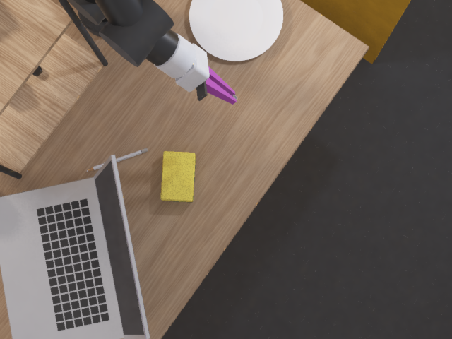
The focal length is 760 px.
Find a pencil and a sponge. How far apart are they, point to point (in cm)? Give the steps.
Pencil: pixel (121, 158), depth ≈ 165.7 cm
Sponge: pixel (178, 176), depth ≈ 162.7 cm
Gap across the image ≈ 13.1 cm
Depth gap = 165.7 - 162.7 = 3.0 cm
Total distance = √(gap across the image² + depth gap²) = √(13.1² + 3.0²) = 13.4 cm
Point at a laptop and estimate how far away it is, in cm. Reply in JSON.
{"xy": [71, 261], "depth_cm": 162.5}
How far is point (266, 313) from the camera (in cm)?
222.2
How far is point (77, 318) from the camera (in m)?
1.609
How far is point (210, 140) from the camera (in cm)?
166.5
